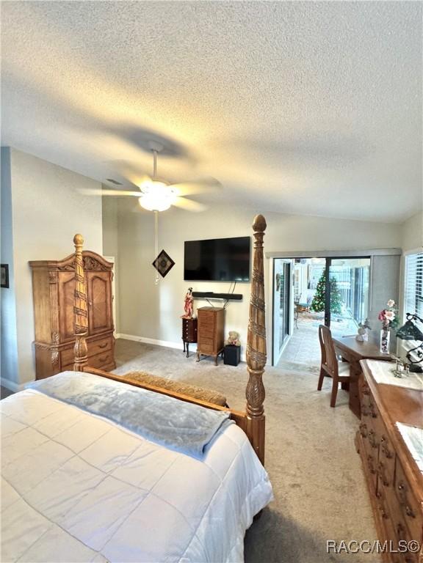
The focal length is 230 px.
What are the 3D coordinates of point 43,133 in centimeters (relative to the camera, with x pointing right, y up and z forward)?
(-174, 154, 242)

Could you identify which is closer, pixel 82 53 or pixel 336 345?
pixel 82 53

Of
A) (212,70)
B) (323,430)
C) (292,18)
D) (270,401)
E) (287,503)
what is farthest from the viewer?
(270,401)

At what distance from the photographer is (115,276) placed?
18.6ft

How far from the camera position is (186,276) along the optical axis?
481 centimetres

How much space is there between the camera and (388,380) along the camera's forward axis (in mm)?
1657

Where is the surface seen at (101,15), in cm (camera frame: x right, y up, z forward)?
(-47, 113, 99)

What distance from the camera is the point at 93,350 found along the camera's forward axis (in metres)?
3.61

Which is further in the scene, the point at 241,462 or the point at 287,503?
the point at 287,503

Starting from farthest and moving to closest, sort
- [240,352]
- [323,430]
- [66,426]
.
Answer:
1. [240,352]
2. [323,430]
3. [66,426]

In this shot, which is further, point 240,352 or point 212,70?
point 240,352

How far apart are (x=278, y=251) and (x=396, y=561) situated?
3.39 metres

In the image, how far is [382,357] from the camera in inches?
98.7

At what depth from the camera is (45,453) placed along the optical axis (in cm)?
118

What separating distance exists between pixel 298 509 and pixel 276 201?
3.15 m

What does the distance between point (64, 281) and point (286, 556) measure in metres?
3.44

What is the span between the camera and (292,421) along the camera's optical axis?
2590 millimetres

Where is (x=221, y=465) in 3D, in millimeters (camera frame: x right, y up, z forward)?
(49, -911, 1155)

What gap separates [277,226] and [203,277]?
1.67 metres

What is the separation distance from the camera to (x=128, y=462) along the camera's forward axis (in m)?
1.13

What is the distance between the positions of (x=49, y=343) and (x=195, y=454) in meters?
2.90

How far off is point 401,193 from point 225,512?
2.56 m

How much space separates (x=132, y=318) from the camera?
5.63 m
